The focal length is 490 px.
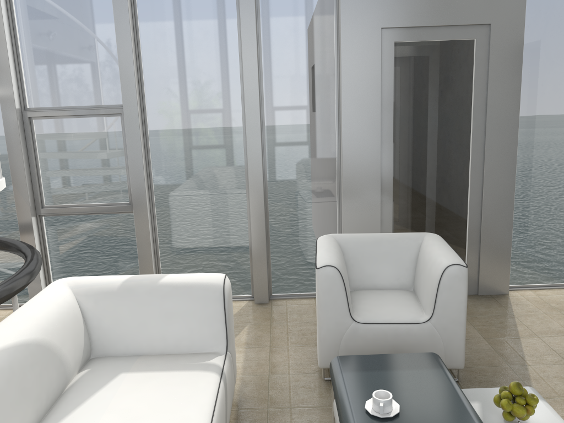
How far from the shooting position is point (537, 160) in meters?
3.88

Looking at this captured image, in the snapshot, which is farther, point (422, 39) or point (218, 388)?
point (422, 39)

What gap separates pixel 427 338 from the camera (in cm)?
269

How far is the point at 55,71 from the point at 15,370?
8.64 feet

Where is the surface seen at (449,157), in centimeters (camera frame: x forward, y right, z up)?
(379, 130, 42)

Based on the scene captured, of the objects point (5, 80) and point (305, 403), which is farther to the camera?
point (5, 80)

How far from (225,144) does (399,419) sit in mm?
2556

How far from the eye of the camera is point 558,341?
125 inches

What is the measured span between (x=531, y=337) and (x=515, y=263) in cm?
95

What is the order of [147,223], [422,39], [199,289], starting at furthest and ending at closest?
[147,223] > [422,39] > [199,289]

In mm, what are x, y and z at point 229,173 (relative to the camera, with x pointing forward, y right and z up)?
(3888, -414, 300)

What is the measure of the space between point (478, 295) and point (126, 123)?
3104 mm

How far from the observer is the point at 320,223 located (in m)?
3.97

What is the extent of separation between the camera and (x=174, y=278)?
252 cm

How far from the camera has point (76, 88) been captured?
3745mm

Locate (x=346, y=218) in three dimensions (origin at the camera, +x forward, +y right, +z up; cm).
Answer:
(385, 51, -6)

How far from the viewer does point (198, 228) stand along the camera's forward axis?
397 centimetres

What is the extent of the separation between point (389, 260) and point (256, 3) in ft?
6.88

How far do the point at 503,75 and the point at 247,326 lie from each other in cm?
266

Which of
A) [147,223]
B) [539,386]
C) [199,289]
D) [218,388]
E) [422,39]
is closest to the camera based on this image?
[218,388]

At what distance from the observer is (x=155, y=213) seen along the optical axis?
3.94m

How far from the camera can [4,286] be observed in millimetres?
2558

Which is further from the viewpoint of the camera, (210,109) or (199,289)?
(210,109)
